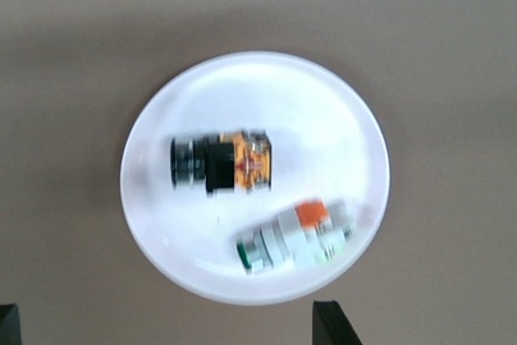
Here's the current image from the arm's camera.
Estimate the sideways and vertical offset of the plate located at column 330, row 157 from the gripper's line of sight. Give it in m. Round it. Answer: Right 0.11m; up 0.02m
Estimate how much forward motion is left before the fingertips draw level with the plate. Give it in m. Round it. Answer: 0.19m
